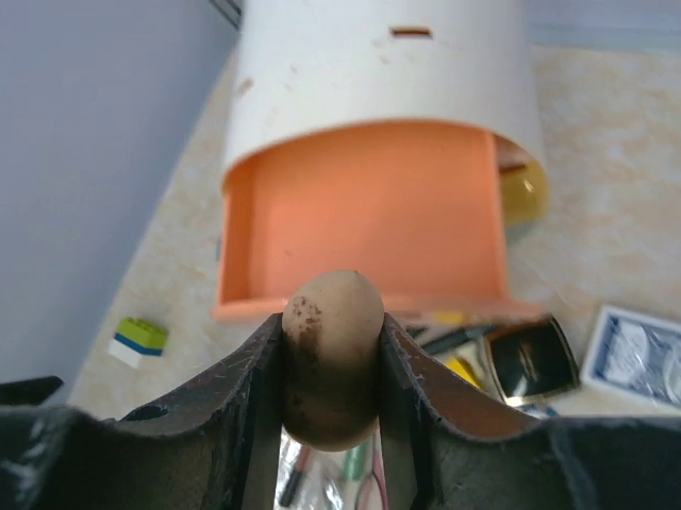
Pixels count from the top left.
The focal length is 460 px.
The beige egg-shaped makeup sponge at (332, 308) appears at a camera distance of 12 centimetres.
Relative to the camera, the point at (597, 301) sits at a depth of 39 centimetres.
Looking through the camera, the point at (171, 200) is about 67 centimetres away.
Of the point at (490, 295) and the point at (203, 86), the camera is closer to the point at (490, 295).
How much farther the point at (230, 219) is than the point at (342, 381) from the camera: 21 centimetres.
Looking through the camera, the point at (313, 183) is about 33 centimetres away.
